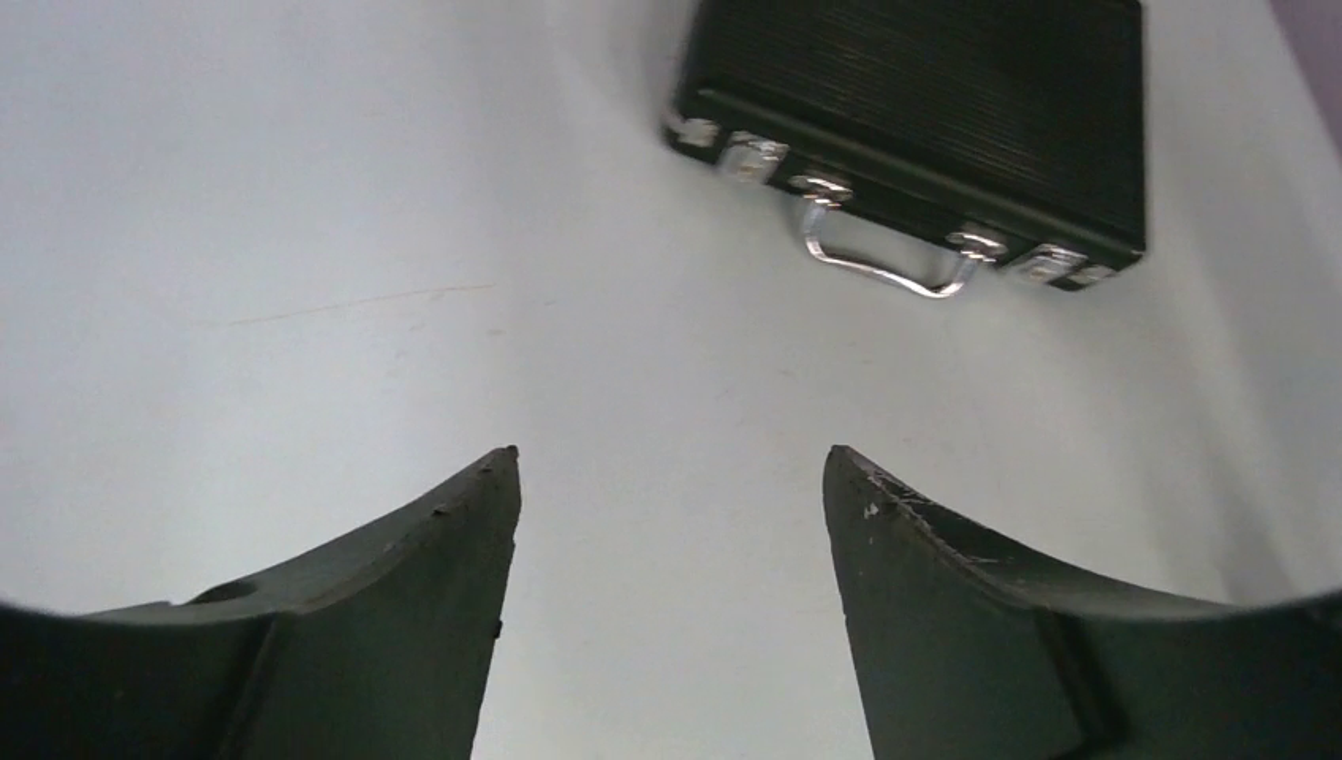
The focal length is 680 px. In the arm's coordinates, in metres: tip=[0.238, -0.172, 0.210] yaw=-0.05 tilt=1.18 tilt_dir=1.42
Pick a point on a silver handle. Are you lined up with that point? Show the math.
Silver handle: pixel (980, 249)
Where the gripper would land if lowered straight down: (572, 537)
Error right in the image ≈ 0.234 m
Error up in the image ≈ 0.170 m
Image right, in the arm's axes = (cos(yaw), sin(yaw)) = (cos(-0.05), sin(-0.05)) = (0.999, -0.050)
Image up, in the arm's axes = (-sin(yaw), cos(yaw)) = (0.050, 0.999)
Move = error right * image right + error up * image up = 0.234 * (0.999, -0.050) + 0.170 * (0.050, 0.999) = (0.242, 0.158) m
Target = tip + move = (0.238, -0.172) + (0.242, 0.158) = (0.480, -0.014) m
Length of the move = sqrt(0.242^2 + 0.158^2) = 0.289 m
Lined up (within 0.02 m)? 0.289 >= 0.02, so no
